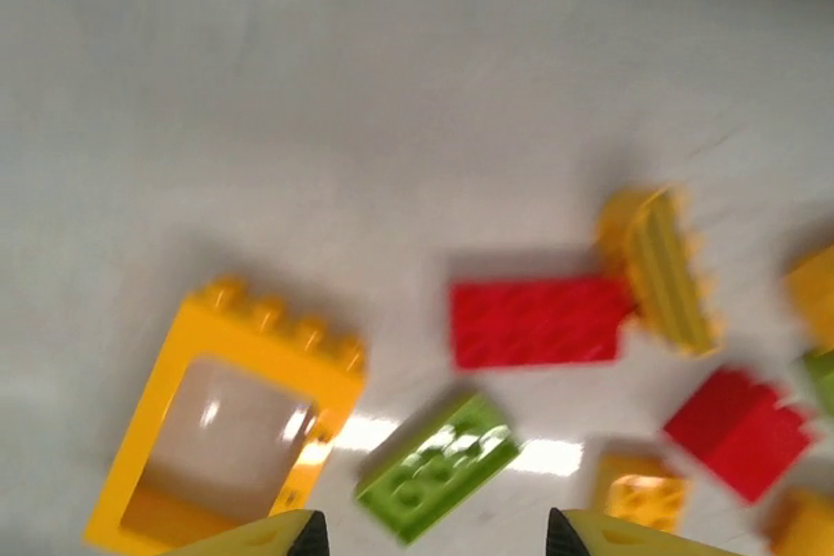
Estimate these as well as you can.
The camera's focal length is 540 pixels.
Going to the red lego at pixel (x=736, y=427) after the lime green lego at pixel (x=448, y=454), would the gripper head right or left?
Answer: right
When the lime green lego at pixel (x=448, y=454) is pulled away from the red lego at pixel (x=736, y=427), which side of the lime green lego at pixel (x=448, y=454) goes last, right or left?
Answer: right
